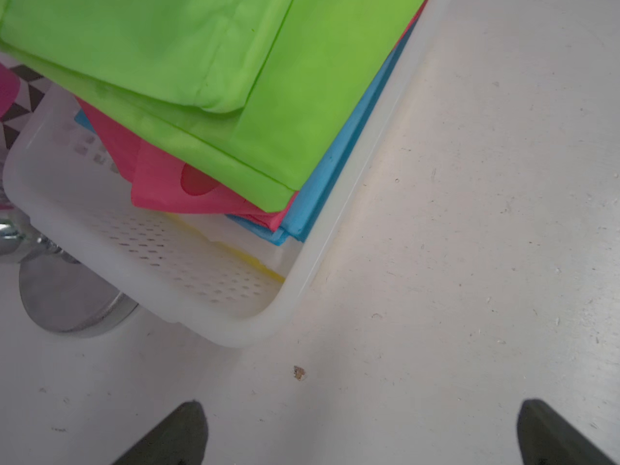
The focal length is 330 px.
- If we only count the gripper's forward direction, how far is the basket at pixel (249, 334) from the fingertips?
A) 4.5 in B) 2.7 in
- B) 2.7 in
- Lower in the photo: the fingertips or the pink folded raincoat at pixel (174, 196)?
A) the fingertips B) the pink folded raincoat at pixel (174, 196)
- A) the fingertips
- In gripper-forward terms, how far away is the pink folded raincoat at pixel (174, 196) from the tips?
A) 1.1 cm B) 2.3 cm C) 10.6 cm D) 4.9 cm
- C) 10.6 cm
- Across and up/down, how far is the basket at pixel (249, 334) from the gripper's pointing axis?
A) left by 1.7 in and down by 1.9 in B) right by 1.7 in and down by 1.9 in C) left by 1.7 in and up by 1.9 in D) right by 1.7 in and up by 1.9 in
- A) left by 1.7 in and down by 1.9 in
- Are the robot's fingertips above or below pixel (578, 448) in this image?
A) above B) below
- A) above
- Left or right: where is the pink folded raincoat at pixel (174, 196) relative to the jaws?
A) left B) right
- A) left
